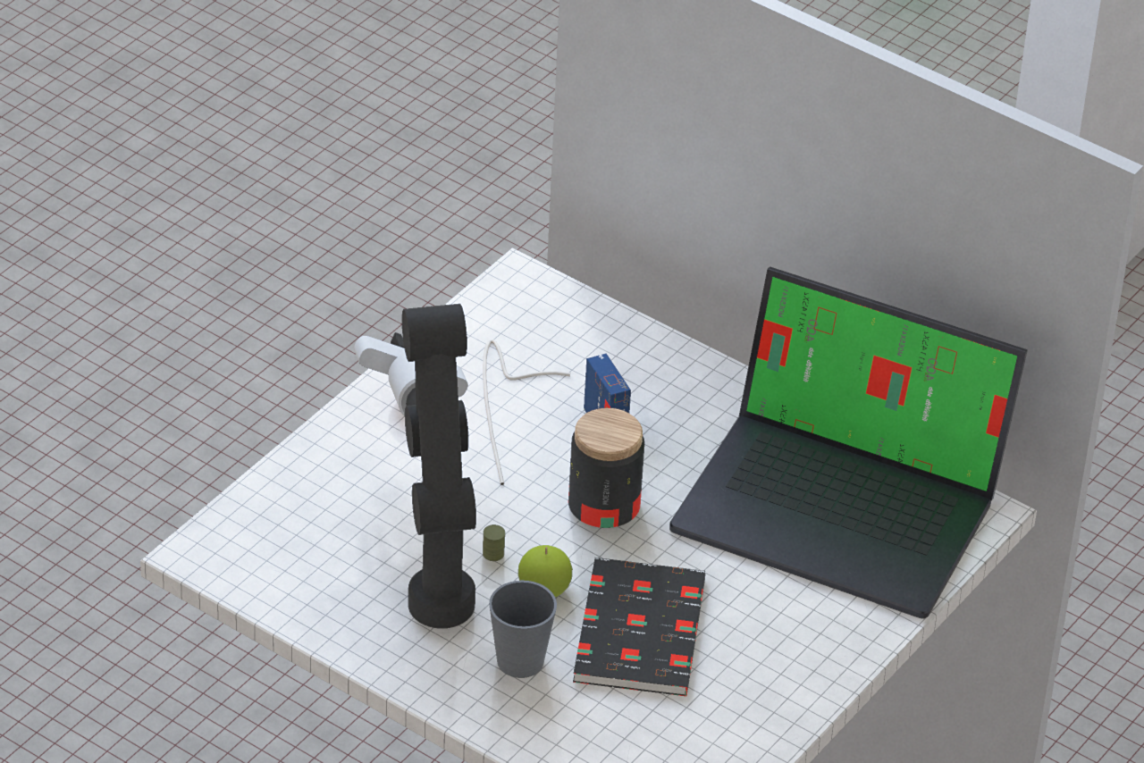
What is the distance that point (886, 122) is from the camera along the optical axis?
482.8cm

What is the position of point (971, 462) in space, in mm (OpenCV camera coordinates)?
(487, 99, 4872)

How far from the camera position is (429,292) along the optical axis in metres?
6.552

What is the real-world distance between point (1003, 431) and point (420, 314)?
775mm

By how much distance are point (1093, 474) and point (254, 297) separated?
139.0 centimetres

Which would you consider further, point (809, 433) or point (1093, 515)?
point (1093, 515)

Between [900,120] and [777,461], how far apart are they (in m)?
0.450

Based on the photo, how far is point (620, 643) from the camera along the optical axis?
466.7 centimetres

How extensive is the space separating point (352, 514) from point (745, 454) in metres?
0.493

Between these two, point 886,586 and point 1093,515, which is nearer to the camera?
point 886,586

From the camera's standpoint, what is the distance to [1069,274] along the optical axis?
4779 millimetres

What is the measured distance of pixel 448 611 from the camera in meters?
4.672

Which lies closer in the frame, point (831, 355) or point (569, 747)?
point (569, 747)

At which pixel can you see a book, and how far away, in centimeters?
(640,626), 468.9 centimeters

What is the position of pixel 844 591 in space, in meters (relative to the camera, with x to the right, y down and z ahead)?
(0.325, 0.251, 4.764)

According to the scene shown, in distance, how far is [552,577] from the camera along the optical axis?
185.02 inches

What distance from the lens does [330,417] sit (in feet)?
16.277

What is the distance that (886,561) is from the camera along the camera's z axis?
4792 millimetres
